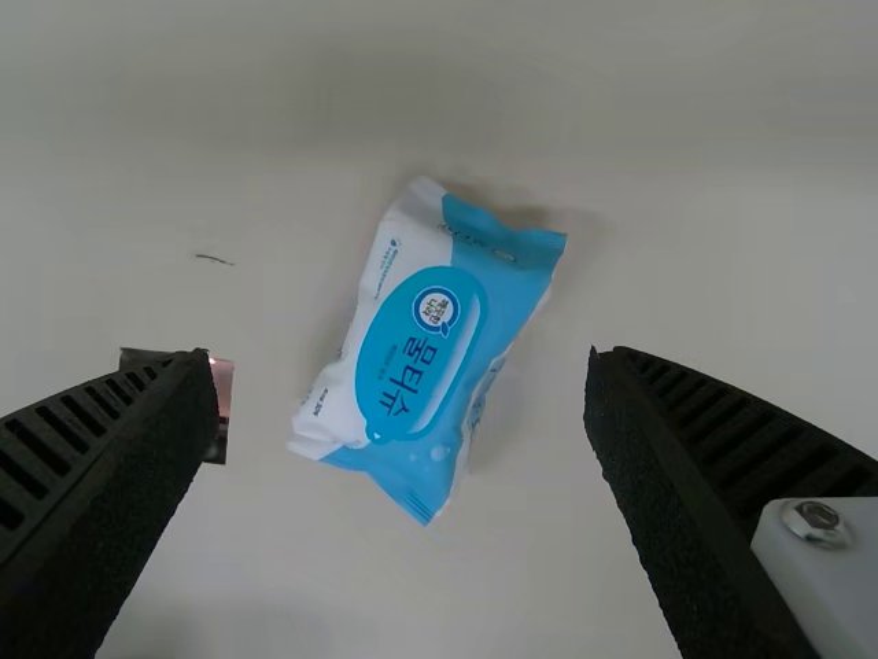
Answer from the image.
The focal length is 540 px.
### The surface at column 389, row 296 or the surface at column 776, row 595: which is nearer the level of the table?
the surface at column 389, row 296

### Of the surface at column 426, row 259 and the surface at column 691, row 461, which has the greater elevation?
the surface at column 691, row 461

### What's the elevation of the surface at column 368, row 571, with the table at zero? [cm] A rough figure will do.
0cm

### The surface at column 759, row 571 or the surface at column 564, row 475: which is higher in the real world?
the surface at column 759, row 571

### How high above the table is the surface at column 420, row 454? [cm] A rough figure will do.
4cm

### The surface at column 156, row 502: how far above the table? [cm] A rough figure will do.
20cm

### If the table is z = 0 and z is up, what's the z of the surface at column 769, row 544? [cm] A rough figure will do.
22cm

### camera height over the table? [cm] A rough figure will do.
28cm

